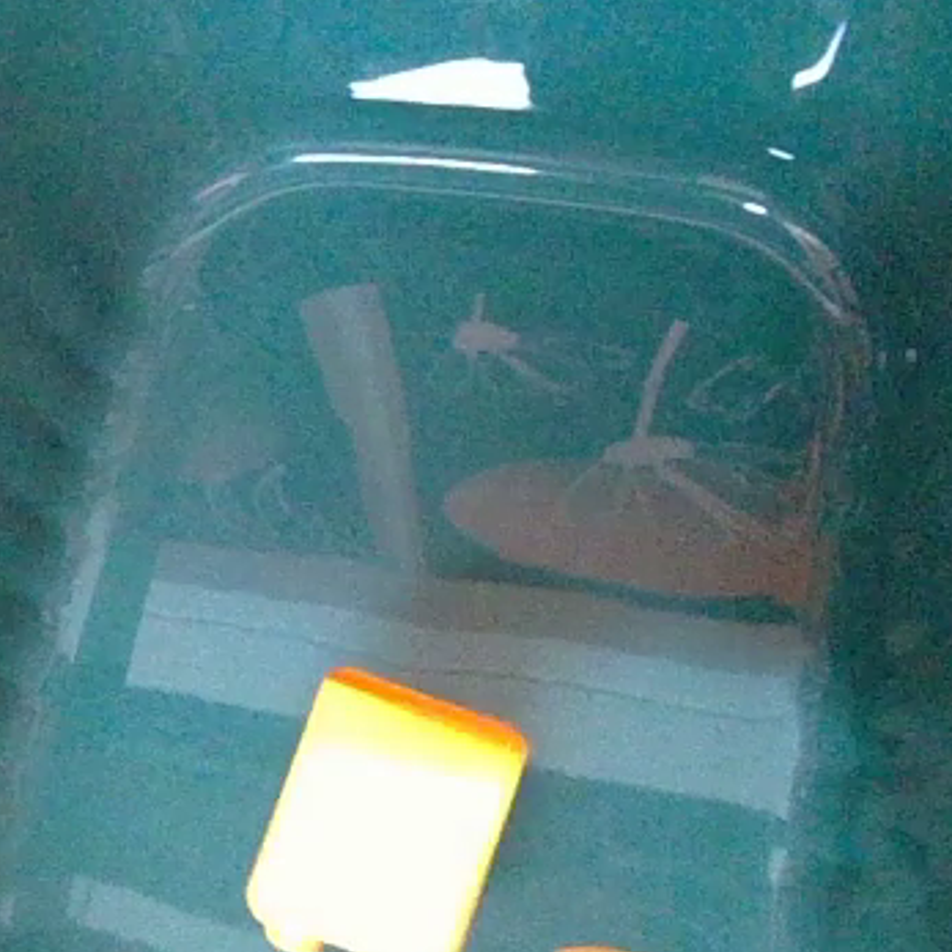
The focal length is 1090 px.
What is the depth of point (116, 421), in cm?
20.9
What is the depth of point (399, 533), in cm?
20.1
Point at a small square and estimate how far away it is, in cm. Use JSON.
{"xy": [388, 821], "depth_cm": 16.8}
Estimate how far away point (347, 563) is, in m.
0.201
